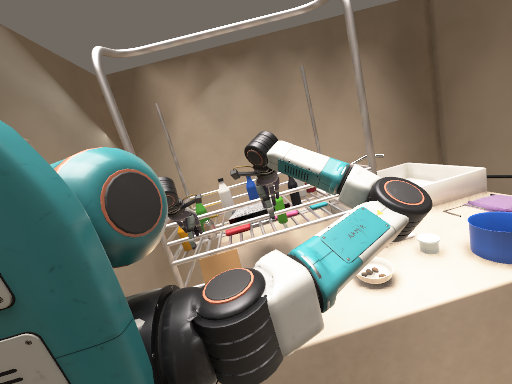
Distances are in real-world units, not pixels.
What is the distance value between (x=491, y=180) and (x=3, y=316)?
2782mm

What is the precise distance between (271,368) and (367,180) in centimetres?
35.3

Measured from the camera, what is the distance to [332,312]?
77.5 cm

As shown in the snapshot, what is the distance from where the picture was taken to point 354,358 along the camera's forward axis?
2.330ft

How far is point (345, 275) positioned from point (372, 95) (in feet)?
7.494

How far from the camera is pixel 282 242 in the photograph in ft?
4.598

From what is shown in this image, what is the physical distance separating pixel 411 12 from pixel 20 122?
2985 mm

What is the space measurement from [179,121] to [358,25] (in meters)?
1.819

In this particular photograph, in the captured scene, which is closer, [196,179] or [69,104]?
[69,104]

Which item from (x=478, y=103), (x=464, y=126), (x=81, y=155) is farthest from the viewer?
(x=464, y=126)

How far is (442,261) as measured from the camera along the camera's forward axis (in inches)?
34.34

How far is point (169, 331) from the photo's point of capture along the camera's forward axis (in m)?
0.224

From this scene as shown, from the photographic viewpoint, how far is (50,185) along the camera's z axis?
0.148 metres

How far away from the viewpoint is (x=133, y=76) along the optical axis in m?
1.857

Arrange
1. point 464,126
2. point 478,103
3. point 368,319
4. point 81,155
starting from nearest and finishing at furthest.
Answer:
point 81,155 < point 368,319 < point 478,103 < point 464,126

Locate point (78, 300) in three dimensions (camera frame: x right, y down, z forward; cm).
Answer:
(-12.9, 7.9, 15.8)

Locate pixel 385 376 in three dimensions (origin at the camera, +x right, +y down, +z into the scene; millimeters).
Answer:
(439, 625, 736)

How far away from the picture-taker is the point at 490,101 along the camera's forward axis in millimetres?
1709

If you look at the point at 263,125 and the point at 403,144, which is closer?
the point at 263,125

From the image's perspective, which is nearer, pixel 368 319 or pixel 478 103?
pixel 368 319

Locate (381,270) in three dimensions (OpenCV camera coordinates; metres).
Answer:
(0.519, 0.325, 0.899)

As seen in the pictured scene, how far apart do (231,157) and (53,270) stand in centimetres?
194.4

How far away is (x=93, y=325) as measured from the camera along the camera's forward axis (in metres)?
0.164
